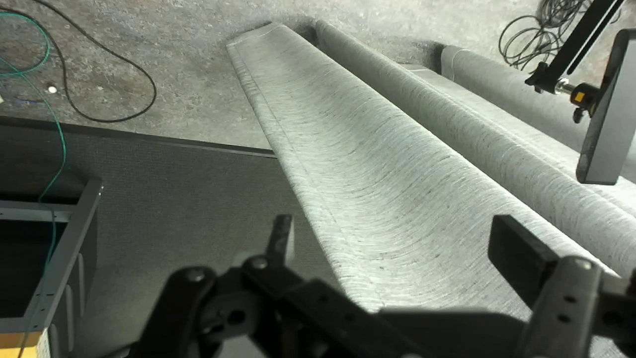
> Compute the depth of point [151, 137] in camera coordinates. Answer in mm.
1426 millimeters
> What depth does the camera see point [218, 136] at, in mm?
1509 millimeters
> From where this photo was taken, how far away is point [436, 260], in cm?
36.2 centimeters
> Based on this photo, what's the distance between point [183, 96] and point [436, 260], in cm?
128.4 centimeters
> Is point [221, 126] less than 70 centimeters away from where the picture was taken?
no
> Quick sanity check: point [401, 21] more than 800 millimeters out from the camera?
yes
